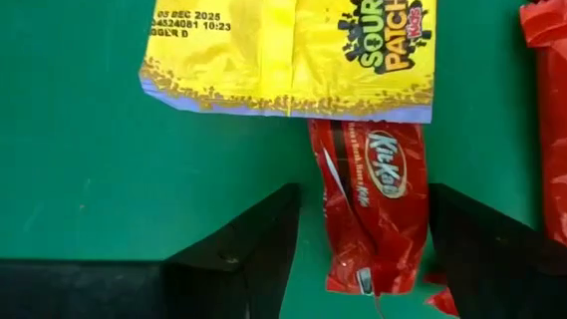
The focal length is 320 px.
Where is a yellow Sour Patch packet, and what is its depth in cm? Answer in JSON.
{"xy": [291, 38], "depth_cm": 8.5}
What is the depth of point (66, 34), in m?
0.103
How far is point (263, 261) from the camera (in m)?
0.069
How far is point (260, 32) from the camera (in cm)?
8.5
